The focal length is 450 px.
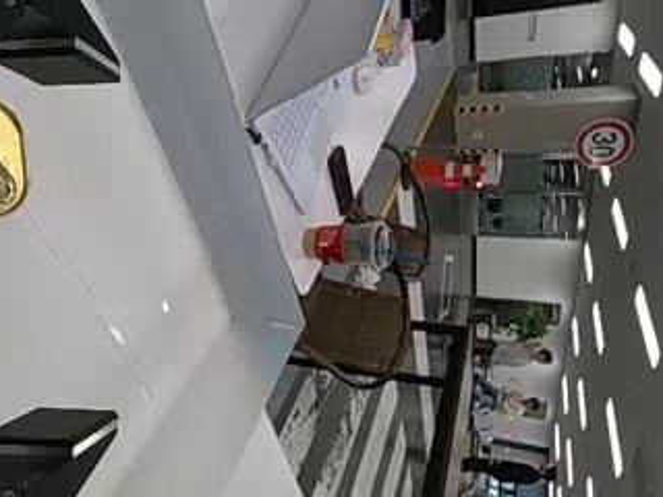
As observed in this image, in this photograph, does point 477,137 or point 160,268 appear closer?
point 160,268

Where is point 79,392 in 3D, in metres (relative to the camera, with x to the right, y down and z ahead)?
(-0.171, 0.098, 0.305)

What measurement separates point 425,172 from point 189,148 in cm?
408.4

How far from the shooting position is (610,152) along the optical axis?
4049 millimetres

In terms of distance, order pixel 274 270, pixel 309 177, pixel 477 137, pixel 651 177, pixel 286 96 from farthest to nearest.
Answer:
1. pixel 477 137
2. pixel 651 177
3. pixel 309 177
4. pixel 286 96
5. pixel 274 270

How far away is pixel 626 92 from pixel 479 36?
298.8cm

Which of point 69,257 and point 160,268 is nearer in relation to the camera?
point 69,257

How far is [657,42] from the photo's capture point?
5206 millimetres

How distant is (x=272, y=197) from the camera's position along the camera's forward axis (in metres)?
0.76

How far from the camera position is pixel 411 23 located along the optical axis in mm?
1435

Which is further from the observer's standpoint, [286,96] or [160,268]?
[286,96]

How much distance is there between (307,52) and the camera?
681mm

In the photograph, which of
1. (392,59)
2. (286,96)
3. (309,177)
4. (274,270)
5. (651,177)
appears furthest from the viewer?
(651,177)

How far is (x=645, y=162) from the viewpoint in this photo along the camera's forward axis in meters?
5.71

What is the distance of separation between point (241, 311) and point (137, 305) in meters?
0.13

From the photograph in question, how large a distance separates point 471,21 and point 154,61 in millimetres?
9227

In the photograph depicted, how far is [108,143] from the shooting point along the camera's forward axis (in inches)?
12.81

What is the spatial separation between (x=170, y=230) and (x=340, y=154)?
65.8 centimetres

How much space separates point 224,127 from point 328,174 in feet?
2.10

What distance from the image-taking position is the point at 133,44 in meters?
0.32

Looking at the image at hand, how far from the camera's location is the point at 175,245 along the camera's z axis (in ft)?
1.29

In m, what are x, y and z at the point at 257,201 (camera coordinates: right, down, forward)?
(-0.062, -0.040, 0.380)

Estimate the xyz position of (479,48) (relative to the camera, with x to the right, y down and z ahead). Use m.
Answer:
(2.767, -3.744, 8.294)
